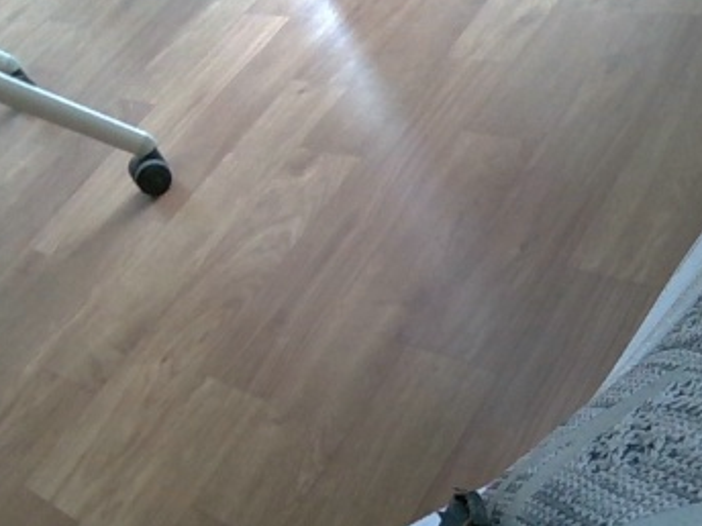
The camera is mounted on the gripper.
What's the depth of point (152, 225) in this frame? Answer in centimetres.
I'd estimate 111.2 cm.

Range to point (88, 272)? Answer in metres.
1.092 m.

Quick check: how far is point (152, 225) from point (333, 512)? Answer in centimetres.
It comes to 55.2 cm.

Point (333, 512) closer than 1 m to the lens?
Yep

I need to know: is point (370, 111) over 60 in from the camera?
Nope

